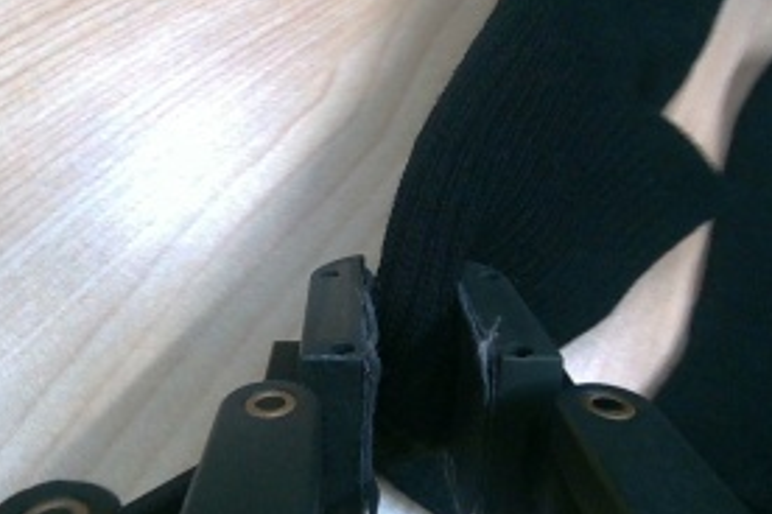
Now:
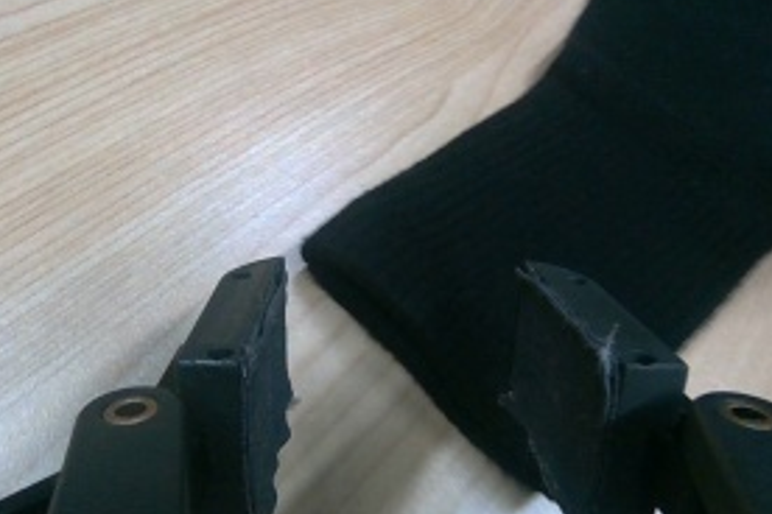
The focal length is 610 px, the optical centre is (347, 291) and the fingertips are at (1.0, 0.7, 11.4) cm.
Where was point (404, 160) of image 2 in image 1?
[297, 150]
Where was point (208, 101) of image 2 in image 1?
[85, 101]
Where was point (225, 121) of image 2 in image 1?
[106, 122]
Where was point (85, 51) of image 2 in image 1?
out of view
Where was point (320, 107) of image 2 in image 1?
[206, 98]
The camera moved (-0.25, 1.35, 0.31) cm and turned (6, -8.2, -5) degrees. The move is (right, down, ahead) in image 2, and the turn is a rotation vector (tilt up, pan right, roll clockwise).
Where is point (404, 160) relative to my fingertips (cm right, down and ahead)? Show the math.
In image 1: (297, 150)
Lens distortion: small
Corrected for the turn = (297, 150) rotated by (-6, 8.2, 5) degrees = (394, 216)
Parallax in y = 216 - 160 = 56 px
Pixels from centre = 216 - 291 = -75 px
Depth = (focal length * move down - pixels from centre * move ahead) / parallax = (610 * 1.35 - (-75) * 0.31) / 56 = (823.5 - (-23.25)) / 56 = 846.75 / 56 = 15.1 cm
Right of the camera = (x - centre x) * depth / focal length = (404 - 347) * 15.1 / 610 = 1.4 cm
Down from the camera = (y - centre y) * depth / focal length = (160 - 291) * 15.1 / 610 = -3.2 cm
From the fingertips = (right, down, depth) - fingertips = (1.4, -3.2, 15.1) - (1.0, 0.7, 11.4) = (0.4, -3.9, 3.7) cm
Between the fingers? no
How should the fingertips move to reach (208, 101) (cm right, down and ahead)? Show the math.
In image 1: (85, 101)
Lens distortion: small
Corrected for the turn = (85, 101) rotated by (-6, 8.2, 5) degrees = (202, 159)
Parallax in y = 159 - 101 = 58 px
Pixels from centre = 159 - 291 = -132 px
Depth = (focal length * move down - pixels from centre * move ahead) / parallax = (610 * 1.35 - (-132) * 0.31) / 58 = (823.5 - (-40.92)) / 58 = 864.42 / 58 = 14.9 cm
Right of the camera = (x - centre x) * depth / focal length = (208 - 347) * 14.9 / 610 = -3.4 cm
Down from the camera = (y - centre y) * depth / focal length = (101 - 291) * 14.9 / 610 = -4.6 cm
From the fingertips = (right, down, depth) - fingertips = (-3.4, -4.6, 14.9) - (1.0, 0.7, 11.4) = (-4.4, -5.3, 3.5) cm
Between the fingers? no
